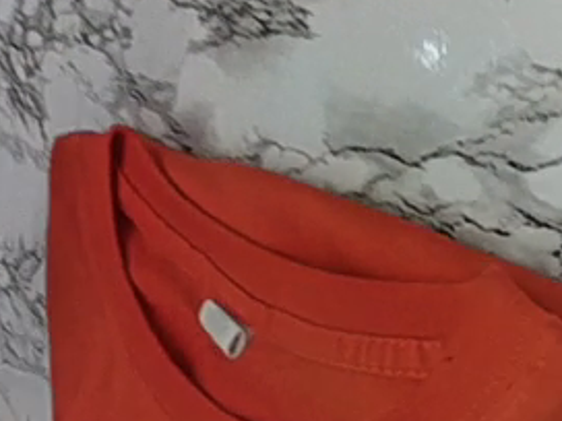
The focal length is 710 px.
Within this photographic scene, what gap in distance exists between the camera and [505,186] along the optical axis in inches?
7.92

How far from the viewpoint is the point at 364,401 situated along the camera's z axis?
0.196m

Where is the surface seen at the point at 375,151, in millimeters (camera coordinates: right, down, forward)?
(31, -20, 235)

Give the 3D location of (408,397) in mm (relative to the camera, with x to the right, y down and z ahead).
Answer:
(33, 50, 183)

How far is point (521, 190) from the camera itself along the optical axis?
19.8cm

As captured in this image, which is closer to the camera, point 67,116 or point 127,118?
point 127,118

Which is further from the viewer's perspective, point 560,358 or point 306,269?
point 306,269

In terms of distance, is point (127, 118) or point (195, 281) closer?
point (195, 281)

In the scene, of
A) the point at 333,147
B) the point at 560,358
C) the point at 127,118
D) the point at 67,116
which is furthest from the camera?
the point at 67,116

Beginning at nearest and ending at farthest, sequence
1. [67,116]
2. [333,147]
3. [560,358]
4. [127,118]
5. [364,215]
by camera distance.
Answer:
1. [560,358]
2. [364,215]
3. [333,147]
4. [127,118]
5. [67,116]

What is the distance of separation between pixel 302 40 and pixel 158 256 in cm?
9.8

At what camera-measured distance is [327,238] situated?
0.223m

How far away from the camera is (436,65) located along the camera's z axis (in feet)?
0.725

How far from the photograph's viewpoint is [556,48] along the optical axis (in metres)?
0.193

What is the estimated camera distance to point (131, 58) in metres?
0.341

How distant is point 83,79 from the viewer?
1.221ft

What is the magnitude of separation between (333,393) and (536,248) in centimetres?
7.3

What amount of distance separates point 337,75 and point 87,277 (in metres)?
0.135

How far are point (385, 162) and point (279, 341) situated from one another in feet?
0.221

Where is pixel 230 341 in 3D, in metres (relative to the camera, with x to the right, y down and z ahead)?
(-0.017, 0.044, 0.238)

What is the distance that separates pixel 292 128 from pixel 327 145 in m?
0.019

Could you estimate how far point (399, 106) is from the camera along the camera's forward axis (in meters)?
0.230
